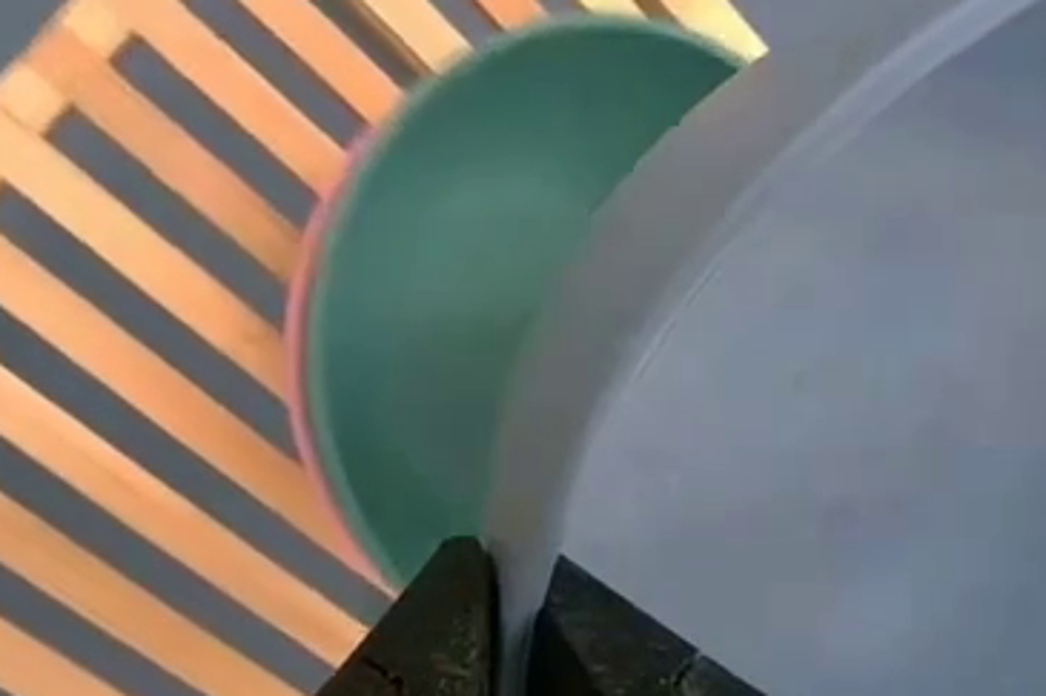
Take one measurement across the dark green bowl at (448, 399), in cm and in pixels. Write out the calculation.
Actual size ≈ 11.7 cm
Edge pixels: (332, 492), (604, 14)
Size in pixels = √((604 − 332)² + (492 − 14)²) = 550 px
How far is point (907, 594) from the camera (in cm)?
14.5
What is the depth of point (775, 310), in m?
0.121
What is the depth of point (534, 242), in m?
0.234
